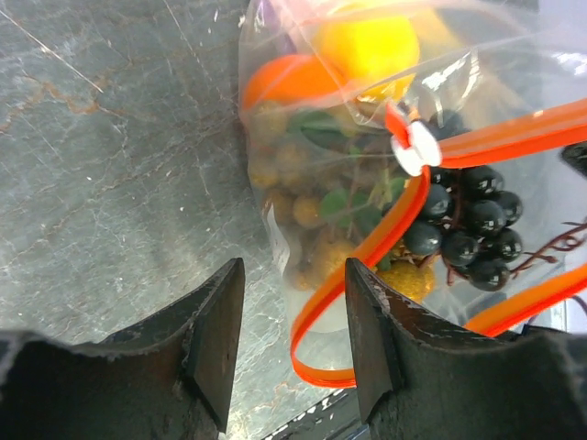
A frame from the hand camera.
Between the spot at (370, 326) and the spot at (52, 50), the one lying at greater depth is the spot at (52, 50).
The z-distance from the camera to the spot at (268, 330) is 31.2 cm.
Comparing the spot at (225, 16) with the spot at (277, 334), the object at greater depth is the spot at (277, 334).
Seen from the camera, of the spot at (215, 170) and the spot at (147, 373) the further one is the spot at (215, 170).
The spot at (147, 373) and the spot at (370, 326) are 6.1 cm apart.
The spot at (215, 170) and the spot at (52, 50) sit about 12.3 cm from each other.
